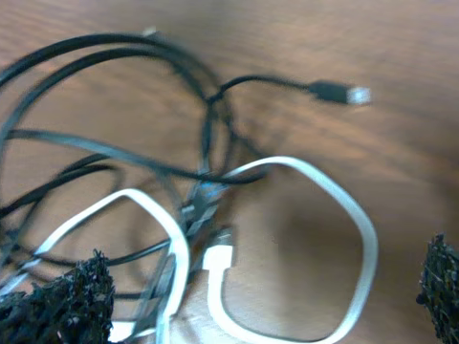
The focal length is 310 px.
the small plug seen at (330, 91) lateral displacement from the fingertips: right 5.2 centimetres
Wrist camera up/down from the gripper axis toward the small plug seen at (330, 91): up
forward gripper travel left to the small plug seen at (330, 91): 16.8 centimetres
